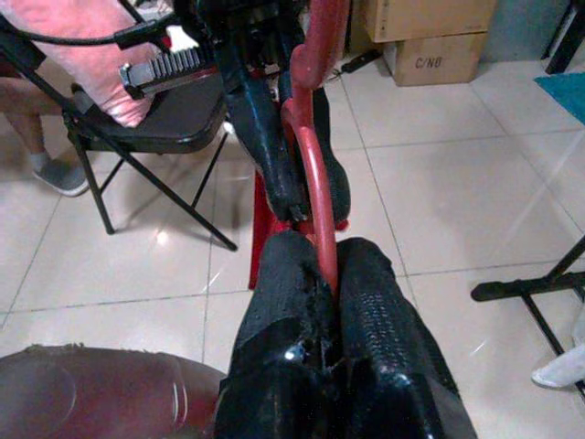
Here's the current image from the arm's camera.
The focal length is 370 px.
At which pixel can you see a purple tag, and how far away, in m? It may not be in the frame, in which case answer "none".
none
